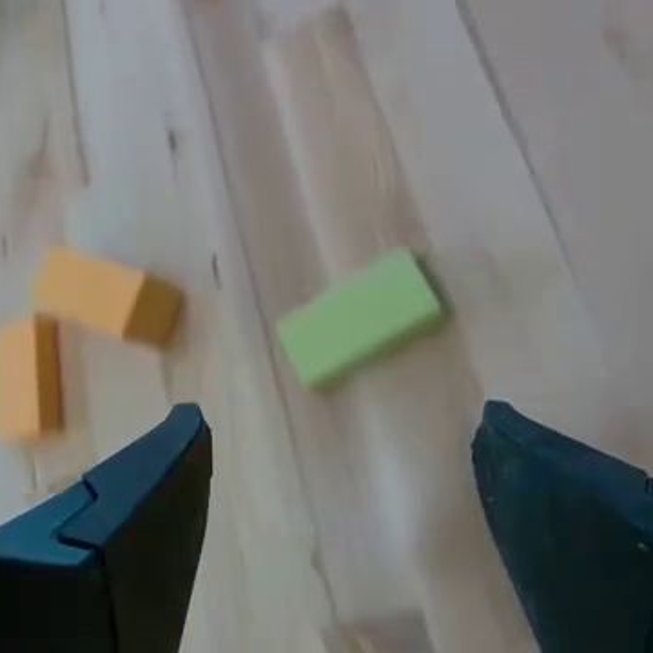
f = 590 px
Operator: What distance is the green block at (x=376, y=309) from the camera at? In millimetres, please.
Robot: 221 millimetres
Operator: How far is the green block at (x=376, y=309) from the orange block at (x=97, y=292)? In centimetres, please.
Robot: 12.3 centimetres
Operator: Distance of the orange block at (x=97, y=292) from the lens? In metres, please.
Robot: 0.259 metres
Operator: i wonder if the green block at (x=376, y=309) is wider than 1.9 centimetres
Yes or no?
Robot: yes
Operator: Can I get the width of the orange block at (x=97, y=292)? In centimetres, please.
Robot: 2.9 centimetres
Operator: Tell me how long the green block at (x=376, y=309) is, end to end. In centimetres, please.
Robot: 6.0 centimetres
